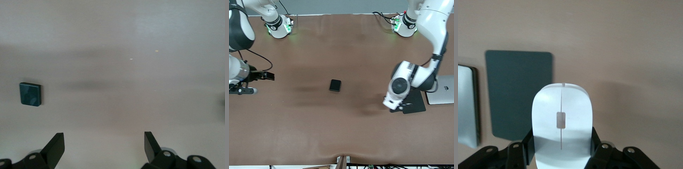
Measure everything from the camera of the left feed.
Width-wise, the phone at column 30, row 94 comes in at 8 centimeters.
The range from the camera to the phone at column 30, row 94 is 49 centimeters.
